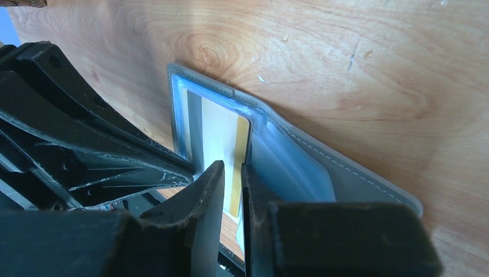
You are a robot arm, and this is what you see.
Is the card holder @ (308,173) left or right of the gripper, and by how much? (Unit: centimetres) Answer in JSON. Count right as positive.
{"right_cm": 3.5}
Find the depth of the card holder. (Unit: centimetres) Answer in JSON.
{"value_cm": 11.0}
